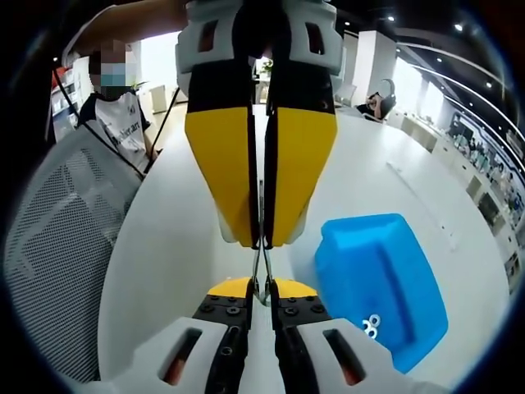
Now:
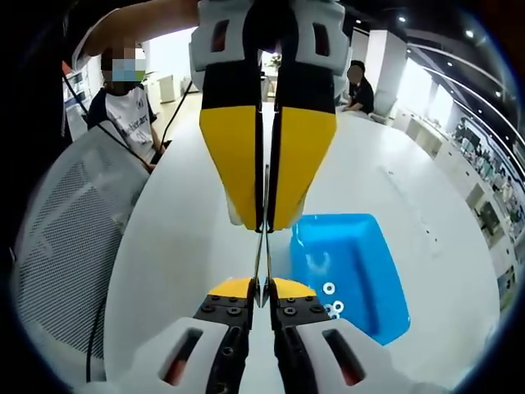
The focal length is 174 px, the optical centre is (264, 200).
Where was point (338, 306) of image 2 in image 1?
[375, 320]
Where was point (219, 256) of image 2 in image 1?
[231, 275]
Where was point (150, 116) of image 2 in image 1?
[142, 123]
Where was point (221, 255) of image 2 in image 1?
[233, 274]
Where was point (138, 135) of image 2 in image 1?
[130, 143]
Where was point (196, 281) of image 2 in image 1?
hidden
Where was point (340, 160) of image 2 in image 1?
[349, 159]
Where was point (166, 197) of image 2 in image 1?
[162, 206]
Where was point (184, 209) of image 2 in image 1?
[184, 219]
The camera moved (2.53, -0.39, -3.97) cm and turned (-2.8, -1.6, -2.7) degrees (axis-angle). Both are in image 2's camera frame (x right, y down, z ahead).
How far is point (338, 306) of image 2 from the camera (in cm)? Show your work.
In image 1: (375, 320)
Lens distortion: too large to triangulate
Depth ≈ 16.8 cm
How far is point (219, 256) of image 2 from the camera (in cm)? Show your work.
In image 1: (231, 275)
Lens distortion: too large to triangulate
Depth ≈ 20.8 cm
